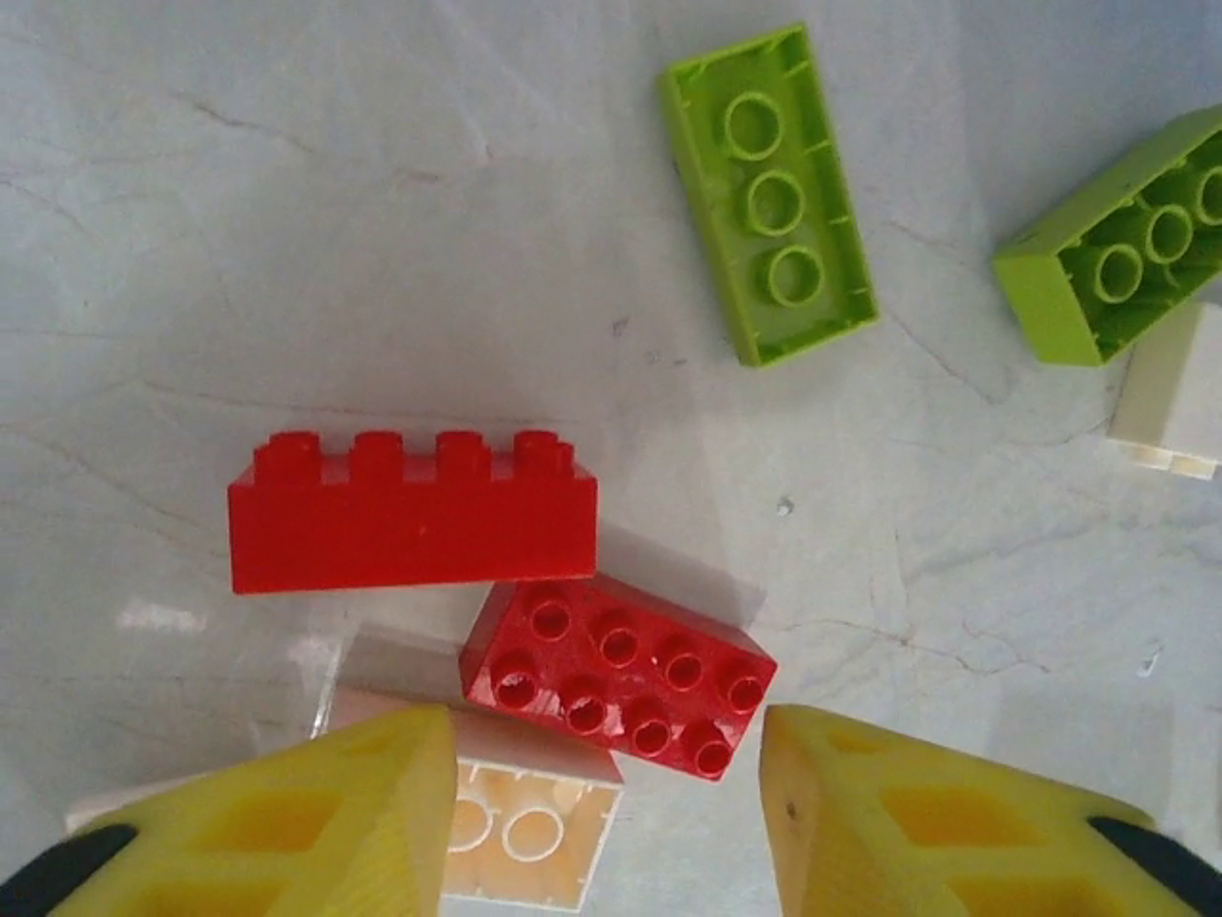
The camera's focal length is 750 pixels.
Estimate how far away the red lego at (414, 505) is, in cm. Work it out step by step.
Physical span: about 6.2 cm
Edge pixels: (231, 514), (597, 497)
Span in the image = sqrt((597 - 231)^2 + (514 - 497)^2) = 366 px
Distance from the camera = focal length * physical span / span in the image = 750 * 6.2 / 366 = 12.7 cm
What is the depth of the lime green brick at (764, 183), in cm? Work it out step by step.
Physical span: about 6.3 cm
Edge pixels: (728, 47), (809, 346)
Span in the image = sqrt((809 - 728)^2 + (346 - 47)^2) = 310 px
Distance from the camera = focal length * physical span / span in the image = 750 * 6.3 / 310 = 15.2 cm
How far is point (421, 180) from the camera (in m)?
0.150
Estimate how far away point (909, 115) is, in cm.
17.3
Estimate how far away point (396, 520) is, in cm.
12.9
